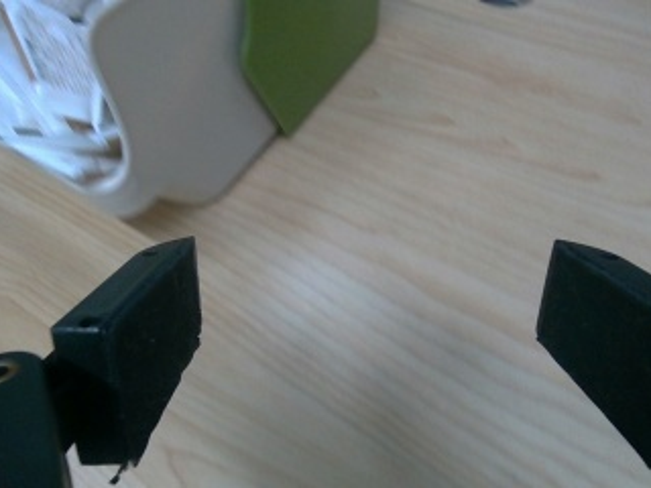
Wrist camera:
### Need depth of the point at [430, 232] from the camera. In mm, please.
217 mm

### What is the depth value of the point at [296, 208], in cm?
22.6 cm

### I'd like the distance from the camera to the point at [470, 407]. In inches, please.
6.8 in

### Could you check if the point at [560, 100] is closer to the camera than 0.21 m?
no

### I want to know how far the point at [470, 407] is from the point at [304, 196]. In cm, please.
12.6 cm

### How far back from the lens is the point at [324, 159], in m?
0.245 m

